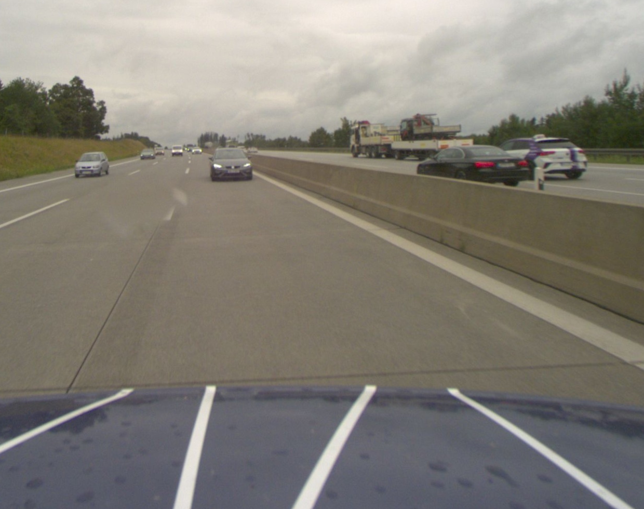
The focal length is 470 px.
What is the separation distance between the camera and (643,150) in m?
16.0

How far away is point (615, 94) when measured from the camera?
7487 centimetres

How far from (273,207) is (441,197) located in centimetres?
545

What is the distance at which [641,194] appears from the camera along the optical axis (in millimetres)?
15031

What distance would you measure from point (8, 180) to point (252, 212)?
20681 mm

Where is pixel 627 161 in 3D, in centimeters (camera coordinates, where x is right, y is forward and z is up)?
(846, 1592, 290)

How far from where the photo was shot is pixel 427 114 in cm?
3663

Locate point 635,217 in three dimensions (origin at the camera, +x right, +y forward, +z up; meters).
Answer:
(5.96, 11.22, 0.91)

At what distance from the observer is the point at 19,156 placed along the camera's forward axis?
124 feet

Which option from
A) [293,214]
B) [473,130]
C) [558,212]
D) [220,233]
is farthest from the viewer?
[473,130]

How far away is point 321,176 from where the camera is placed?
46.8ft

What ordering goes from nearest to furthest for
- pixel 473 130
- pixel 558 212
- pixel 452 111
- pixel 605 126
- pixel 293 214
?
1. pixel 293 214
2. pixel 558 212
3. pixel 473 130
4. pixel 452 111
5. pixel 605 126

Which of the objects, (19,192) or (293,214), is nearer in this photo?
(293,214)

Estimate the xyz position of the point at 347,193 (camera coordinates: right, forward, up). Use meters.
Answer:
(0.46, 11.93, 1.51)

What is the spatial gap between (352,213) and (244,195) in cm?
505

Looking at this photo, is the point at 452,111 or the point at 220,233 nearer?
the point at 220,233

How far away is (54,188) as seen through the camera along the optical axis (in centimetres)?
1835

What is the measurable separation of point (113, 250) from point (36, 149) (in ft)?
149

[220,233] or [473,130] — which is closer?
[220,233]

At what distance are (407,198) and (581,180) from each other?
580 centimetres

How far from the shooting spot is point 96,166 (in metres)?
24.4

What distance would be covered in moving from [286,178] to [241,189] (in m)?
2.93

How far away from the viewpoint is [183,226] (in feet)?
31.4
